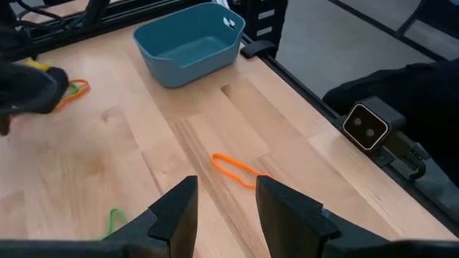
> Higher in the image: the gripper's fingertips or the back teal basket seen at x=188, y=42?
the back teal basket seen at x=188, y=42
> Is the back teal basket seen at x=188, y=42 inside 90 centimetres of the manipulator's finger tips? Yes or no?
yes
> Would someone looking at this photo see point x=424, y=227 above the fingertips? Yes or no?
no
